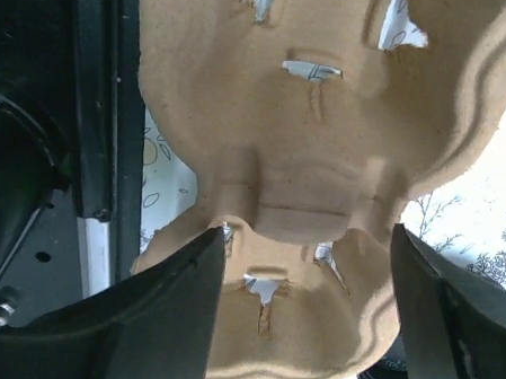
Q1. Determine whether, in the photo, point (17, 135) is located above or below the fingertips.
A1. above

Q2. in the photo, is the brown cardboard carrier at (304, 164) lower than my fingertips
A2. no

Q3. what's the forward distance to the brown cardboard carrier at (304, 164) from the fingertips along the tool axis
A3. 0.7 centimetres

